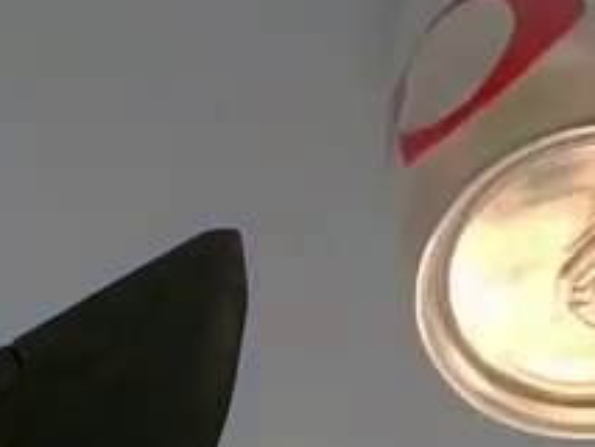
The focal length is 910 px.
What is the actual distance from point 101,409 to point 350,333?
21.0cm

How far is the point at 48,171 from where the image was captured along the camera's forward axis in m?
0.267

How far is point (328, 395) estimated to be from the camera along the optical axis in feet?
0.983

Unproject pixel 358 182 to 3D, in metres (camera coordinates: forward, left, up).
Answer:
(0.257, -0.018, 0.011)

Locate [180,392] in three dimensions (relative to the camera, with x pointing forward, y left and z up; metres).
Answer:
(0.094, 0.011, -0.016)

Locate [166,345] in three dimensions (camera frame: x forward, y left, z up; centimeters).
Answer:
(9.0, 1.1, -1.1)

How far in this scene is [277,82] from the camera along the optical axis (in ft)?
0.799

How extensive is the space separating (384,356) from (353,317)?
0.018 meters

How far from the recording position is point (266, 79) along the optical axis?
24.3cm

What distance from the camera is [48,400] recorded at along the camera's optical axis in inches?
2.92

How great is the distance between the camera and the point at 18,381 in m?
0.077

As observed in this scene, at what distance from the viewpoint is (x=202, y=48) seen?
0.241 meters

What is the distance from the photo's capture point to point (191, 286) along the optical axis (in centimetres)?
9.6

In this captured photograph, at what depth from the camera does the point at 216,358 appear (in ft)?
0.337
